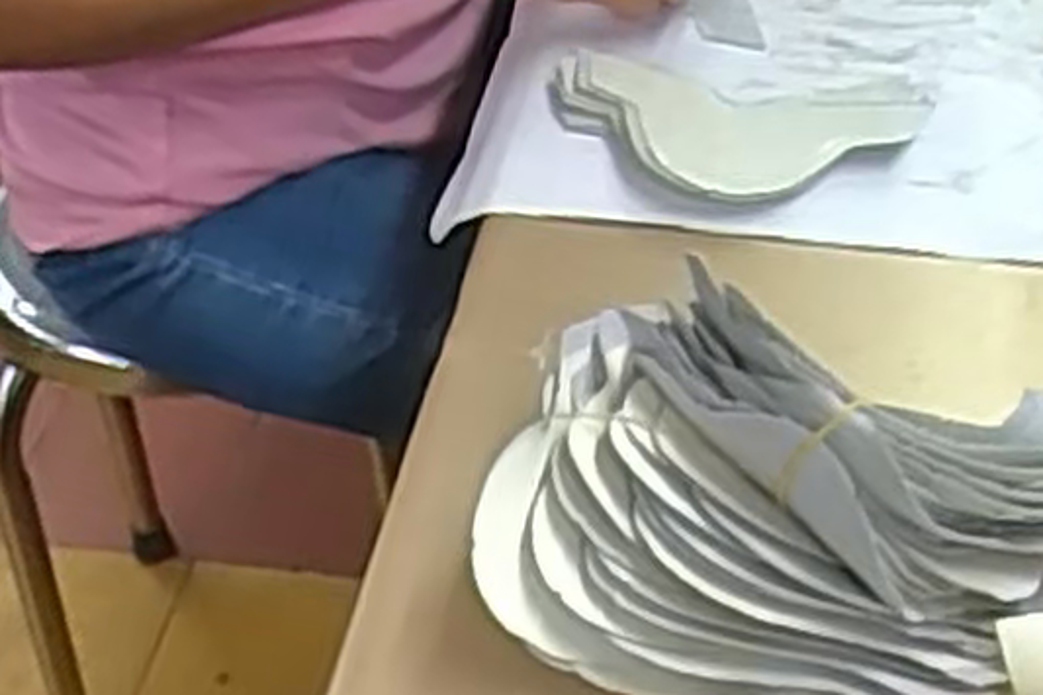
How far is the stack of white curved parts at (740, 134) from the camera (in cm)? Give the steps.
Endpoints: (549, 82), (922, 130)
Physical span ~ 15.5 cm
Span in the image = sqrt((922 - 549)**2 + (130 - 82)**2) = 376 px
Focal length ~ 1580 px
Distance from the camera = focal length * physical span / span in the image = 1580 * 15.5 / 376 = 65.1 cm
